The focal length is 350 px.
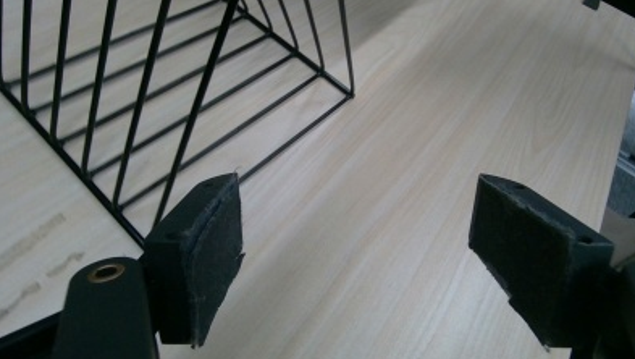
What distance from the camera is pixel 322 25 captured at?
0.339 metres

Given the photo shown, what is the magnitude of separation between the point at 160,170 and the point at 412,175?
179 mm

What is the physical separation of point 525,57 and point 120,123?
40.0 centimetres

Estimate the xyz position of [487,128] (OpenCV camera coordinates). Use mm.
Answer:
(151, -45, 307)

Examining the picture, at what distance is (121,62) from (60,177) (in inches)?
4.16

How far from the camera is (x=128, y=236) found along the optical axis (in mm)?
207

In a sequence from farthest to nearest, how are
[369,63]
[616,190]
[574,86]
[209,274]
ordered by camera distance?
[616,190] → [574,86] → [369,63] → [209,274]

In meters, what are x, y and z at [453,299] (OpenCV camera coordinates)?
(0.087, 0.077, 0.223)

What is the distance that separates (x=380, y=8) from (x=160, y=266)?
1.227 ft

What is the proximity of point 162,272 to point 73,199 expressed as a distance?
18.6 cm

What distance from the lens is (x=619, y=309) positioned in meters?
0.061

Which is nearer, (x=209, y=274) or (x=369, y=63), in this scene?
(x=209, y=274)

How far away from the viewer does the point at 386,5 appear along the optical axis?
1.229 feet

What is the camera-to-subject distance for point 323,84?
0.297 meters

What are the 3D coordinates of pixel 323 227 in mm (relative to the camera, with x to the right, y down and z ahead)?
(4, 31, 232)

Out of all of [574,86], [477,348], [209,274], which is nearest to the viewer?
[209,274]

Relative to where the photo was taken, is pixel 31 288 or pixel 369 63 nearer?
pixel 31 288

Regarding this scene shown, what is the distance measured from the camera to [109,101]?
0.254m

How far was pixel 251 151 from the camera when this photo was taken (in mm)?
252

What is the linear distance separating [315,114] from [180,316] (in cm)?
22.6

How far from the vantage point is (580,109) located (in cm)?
34.6

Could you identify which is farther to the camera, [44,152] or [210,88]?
[210,88]

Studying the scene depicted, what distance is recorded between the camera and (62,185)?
0.215 meters
